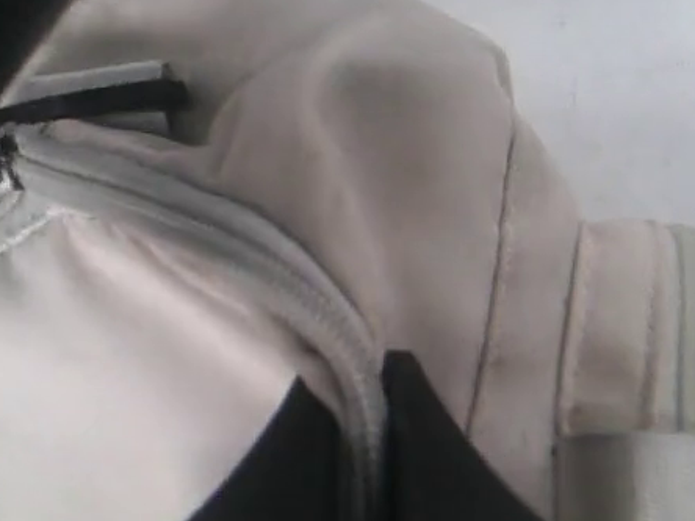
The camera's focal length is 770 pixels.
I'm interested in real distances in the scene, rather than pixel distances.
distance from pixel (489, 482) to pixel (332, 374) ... 3.1 centimeters
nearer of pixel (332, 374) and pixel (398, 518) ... Pixel (398, 518)
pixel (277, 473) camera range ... 8.4 centimeters
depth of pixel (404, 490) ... 8.3 centimeters
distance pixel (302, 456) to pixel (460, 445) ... 1.8 centimeters
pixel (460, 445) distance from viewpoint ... 9.0 centimeters
